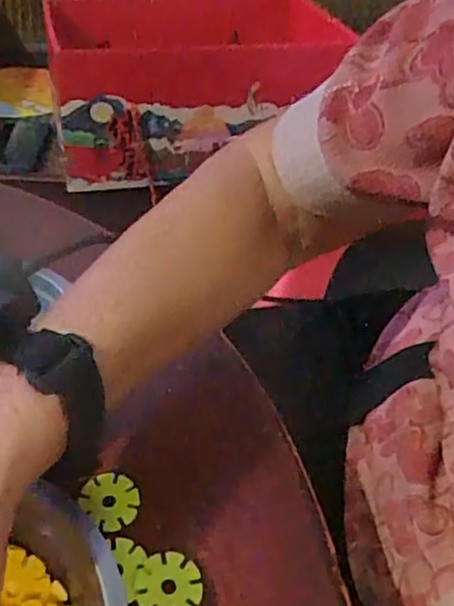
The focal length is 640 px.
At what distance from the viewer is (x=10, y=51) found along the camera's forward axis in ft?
4.052

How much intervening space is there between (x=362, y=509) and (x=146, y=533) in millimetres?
141

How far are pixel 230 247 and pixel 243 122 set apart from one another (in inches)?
21.64

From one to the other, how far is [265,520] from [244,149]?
0.620 ft

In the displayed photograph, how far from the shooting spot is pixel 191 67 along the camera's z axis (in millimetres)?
764

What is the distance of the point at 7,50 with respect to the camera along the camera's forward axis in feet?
4.053

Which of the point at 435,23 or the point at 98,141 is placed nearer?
the point at 435,23

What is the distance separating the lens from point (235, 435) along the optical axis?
1.199 ft

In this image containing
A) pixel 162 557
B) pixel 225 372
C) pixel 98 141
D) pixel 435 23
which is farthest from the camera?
pixel 98 141

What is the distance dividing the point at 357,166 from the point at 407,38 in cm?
5.5

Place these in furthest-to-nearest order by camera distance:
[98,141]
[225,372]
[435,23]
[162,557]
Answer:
[98,141], [225,372], [162,557], [435,23]

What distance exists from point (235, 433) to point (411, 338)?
0.137 metres

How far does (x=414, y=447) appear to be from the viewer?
0.353 meters

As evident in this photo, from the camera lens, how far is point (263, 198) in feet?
1.034

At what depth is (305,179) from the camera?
30.3cm

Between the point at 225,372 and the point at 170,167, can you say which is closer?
the point at 225,372

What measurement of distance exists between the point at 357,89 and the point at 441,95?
0.124ft

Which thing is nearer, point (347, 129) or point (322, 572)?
point (347, 129)

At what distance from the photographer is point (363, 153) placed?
11.16 inches

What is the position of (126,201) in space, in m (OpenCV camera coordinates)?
(-0.135, -0.137, 0.851)

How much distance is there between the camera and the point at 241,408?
14.86 inches

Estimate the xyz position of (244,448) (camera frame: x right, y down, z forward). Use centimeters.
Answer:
(0.9, 8.1, 36.0)

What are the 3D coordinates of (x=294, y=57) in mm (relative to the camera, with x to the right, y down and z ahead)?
(83, -305, 799)
